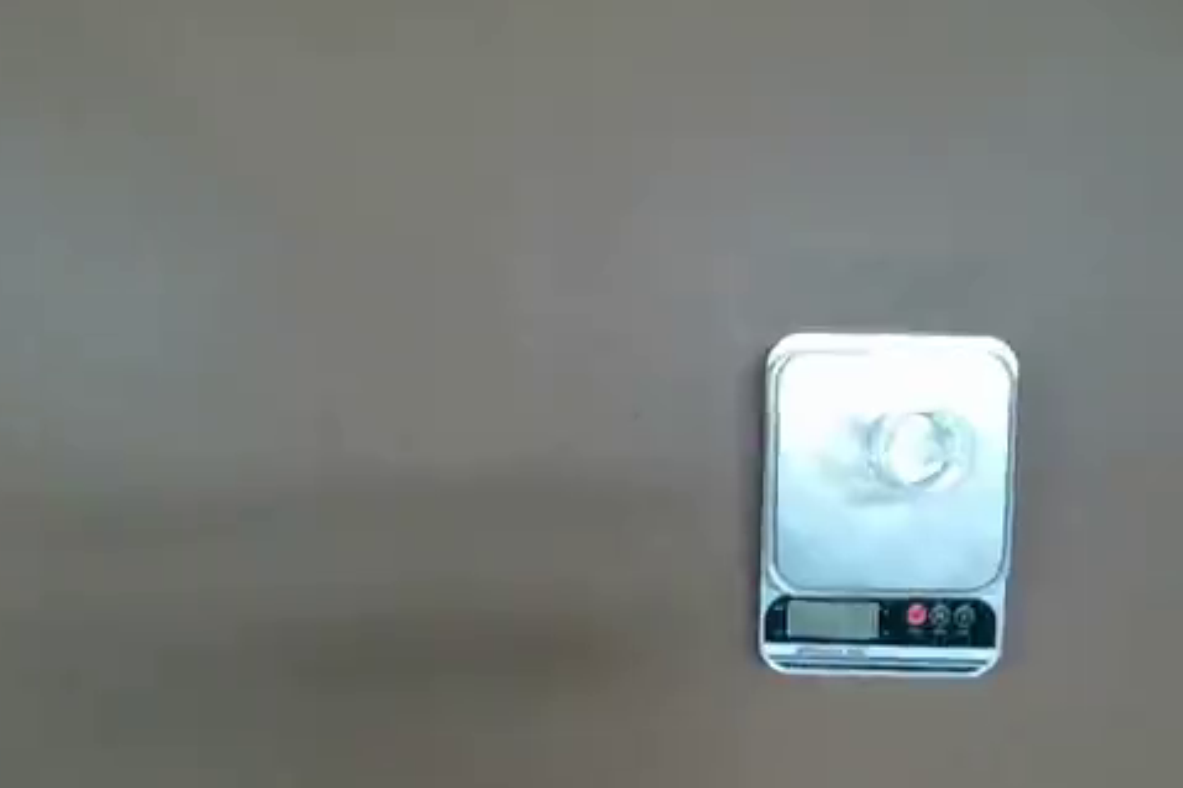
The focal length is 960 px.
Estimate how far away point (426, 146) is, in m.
0.567
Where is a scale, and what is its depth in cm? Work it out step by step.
Pixel: (887, 428)
Endpoints: (882, 673), (892, 337)
Span in the image = √((892 − 882)² + (673 − 337)²) = 336 px
Actual span ≈ 20.0 cm
Distance = focal length × actual span ÷ span in the image = 960 × 20.0 ÷ 336 = 57.1 cm
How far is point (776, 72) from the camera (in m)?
0.557
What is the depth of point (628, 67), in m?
0.558
